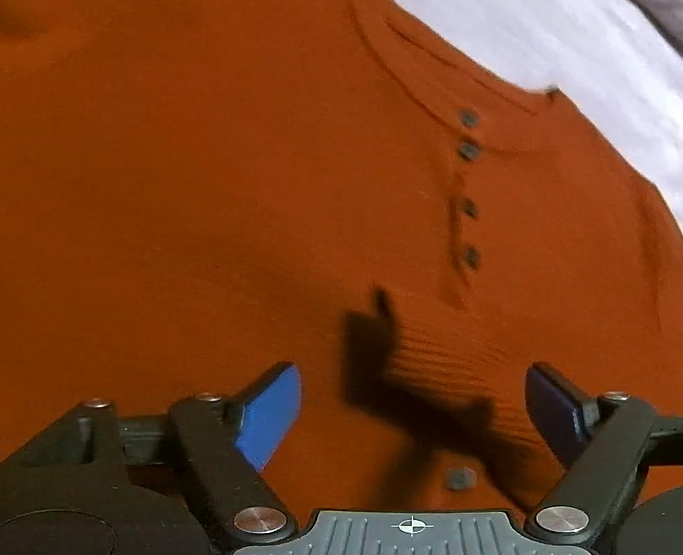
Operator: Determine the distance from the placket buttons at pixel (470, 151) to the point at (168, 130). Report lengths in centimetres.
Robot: 15.2 centimetres.
